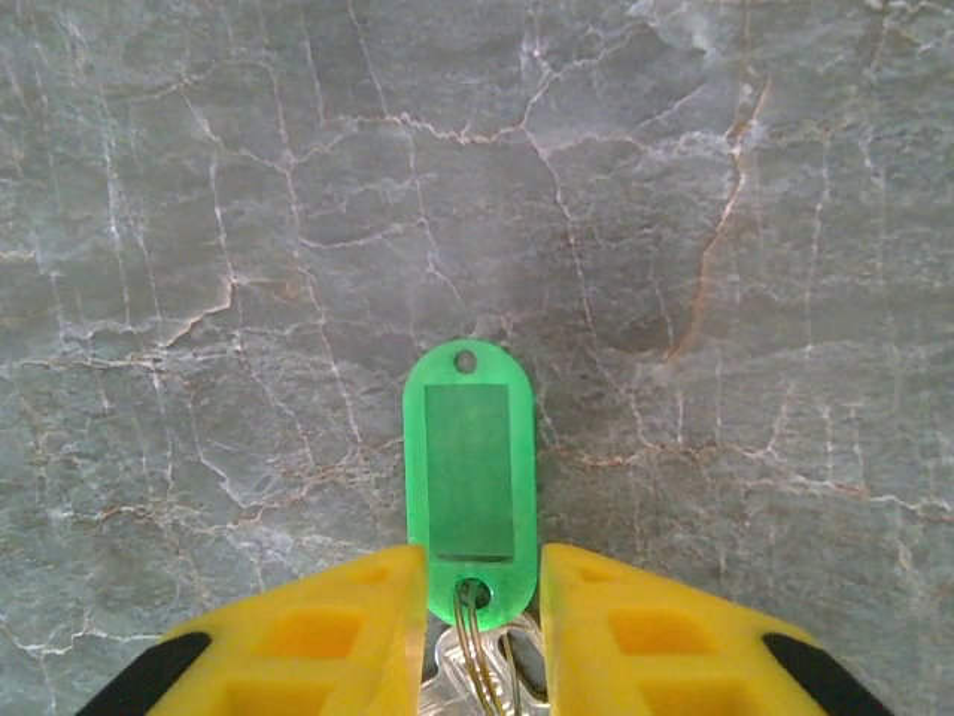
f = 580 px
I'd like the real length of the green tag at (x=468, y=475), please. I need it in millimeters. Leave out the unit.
44

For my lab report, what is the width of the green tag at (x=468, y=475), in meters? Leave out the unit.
0.023

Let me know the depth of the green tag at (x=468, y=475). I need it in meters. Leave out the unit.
0.099

